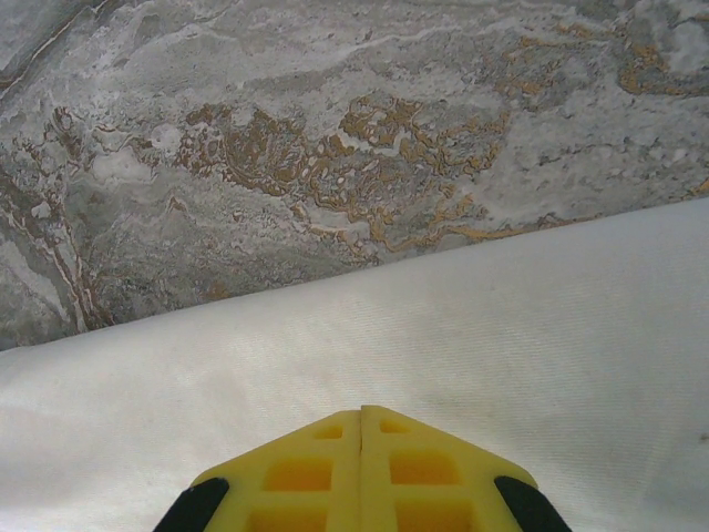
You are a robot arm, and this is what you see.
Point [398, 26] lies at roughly 126 millimeters from the camera.
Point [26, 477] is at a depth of 173 millimeters.
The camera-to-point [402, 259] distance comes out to 127 millimeters.
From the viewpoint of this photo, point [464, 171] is 118 millimeters away.
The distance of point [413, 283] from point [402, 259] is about 17 millimeters.
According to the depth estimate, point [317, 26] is 138 millimeters from the camera.
